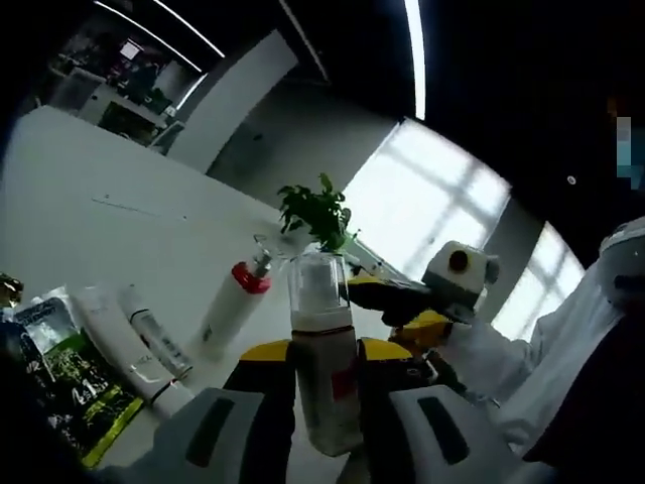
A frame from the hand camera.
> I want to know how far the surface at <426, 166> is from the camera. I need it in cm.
236.4 cm
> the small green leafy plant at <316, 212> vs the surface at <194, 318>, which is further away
the small green leafy plant at <316, 212>
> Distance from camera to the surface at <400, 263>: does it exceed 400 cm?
nope
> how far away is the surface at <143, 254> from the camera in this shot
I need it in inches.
10.1 in
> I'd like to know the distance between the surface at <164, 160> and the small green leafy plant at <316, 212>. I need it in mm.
756 mm
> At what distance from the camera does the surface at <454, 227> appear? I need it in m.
2.185 m
